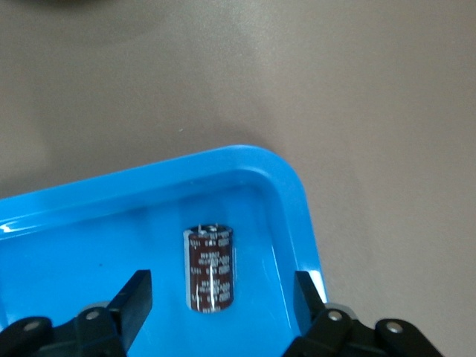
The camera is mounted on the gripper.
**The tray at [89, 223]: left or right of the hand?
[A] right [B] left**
B

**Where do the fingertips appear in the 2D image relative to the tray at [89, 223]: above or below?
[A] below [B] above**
A

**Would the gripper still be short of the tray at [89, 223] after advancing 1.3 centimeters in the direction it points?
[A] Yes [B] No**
A

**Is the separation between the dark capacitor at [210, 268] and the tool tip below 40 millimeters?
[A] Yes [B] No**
A

